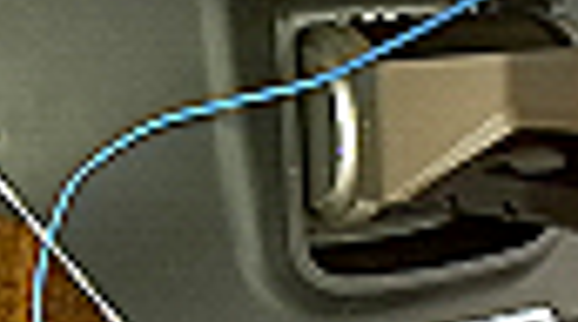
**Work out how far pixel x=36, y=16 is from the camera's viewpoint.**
Approx. 0.37 metres

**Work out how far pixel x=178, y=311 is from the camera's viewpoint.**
Approx. 0.39 metres

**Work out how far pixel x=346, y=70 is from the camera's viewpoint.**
Approx. 0.33 metres

